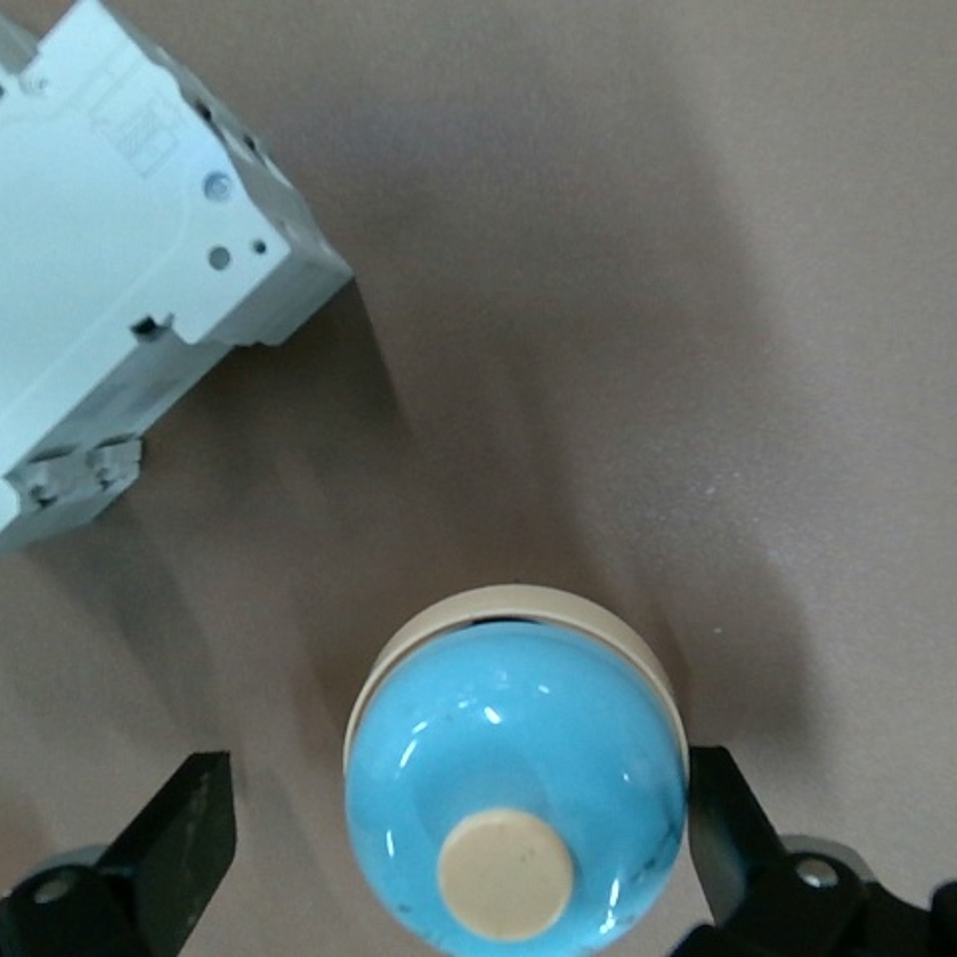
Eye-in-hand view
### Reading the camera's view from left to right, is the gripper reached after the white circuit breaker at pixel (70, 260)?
Yes

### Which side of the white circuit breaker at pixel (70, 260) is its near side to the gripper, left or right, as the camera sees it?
Right

